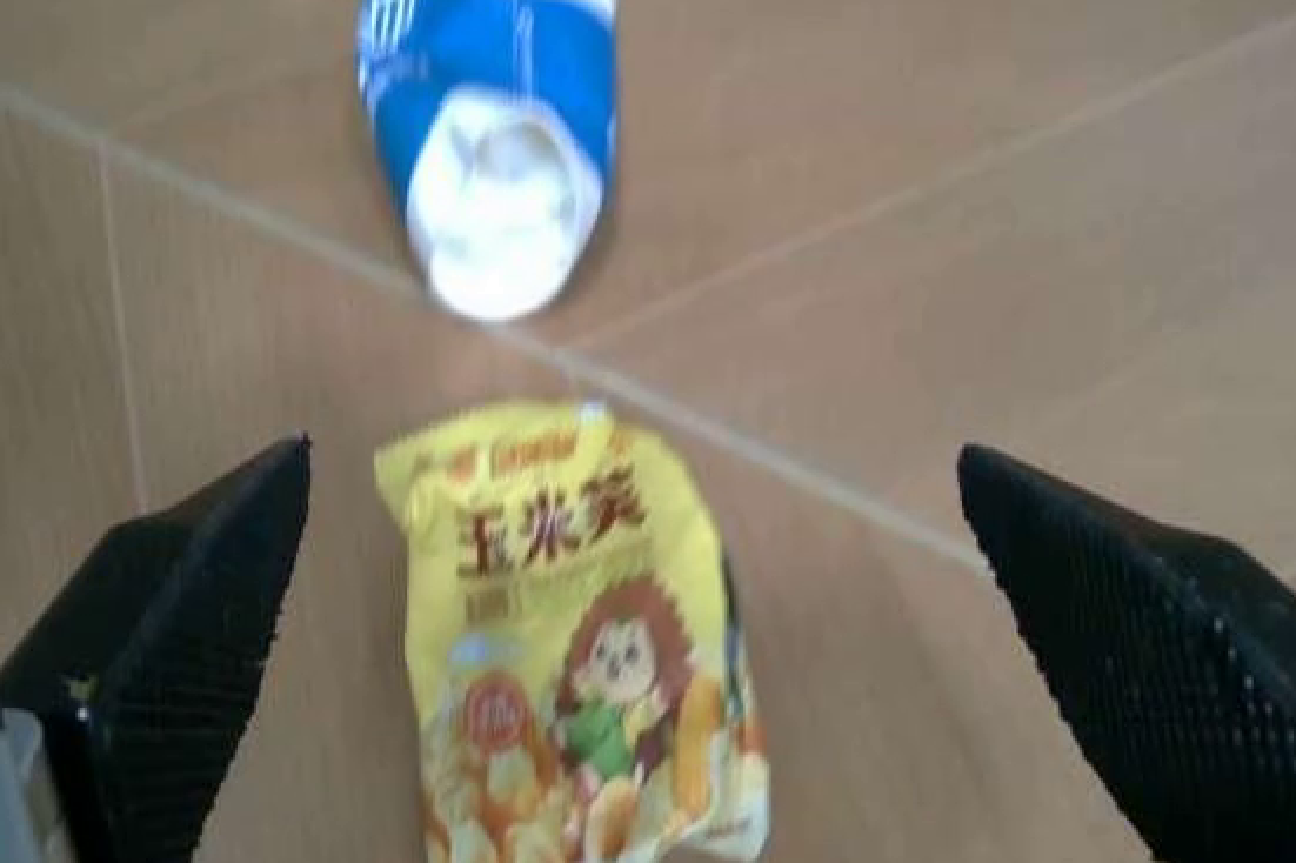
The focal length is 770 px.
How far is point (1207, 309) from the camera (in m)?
0.282
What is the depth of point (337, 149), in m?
0.317
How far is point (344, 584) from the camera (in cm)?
25.4
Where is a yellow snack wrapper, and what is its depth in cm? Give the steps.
Pixel: (542, 772)
Endpoints: (413, 695), (744, 654)
Size in the image = sqrt((744 - 413)^2 + (695 - 654)^2) = 334 px
Actual size: about 9.9 cm
Distance from the camera = focal length * actual size / size in the image = 770 * 9.9 / 334 = 22.8 cm
